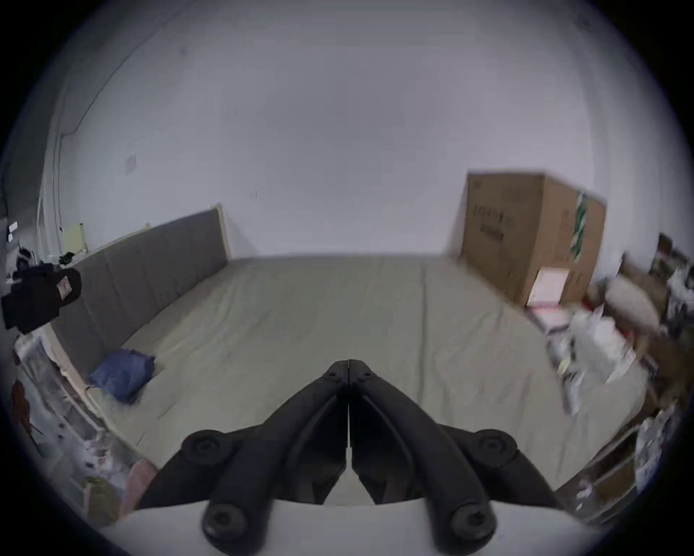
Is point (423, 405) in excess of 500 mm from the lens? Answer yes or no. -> no
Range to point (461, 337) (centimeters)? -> I'd estimate 49.9 cm.
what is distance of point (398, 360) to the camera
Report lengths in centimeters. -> Around 45.3 cm.
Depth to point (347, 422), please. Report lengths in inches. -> 3.3 in.
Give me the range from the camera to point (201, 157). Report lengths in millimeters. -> That's 974 mm.
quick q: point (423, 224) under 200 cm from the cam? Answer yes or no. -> yes
